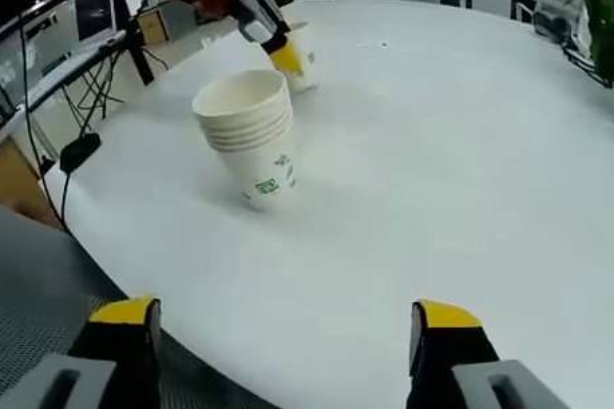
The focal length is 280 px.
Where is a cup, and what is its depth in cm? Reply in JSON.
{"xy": [242, 111], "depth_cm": 18.4}
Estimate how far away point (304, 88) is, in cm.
40.7
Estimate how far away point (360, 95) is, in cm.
39.3
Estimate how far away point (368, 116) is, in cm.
35.0
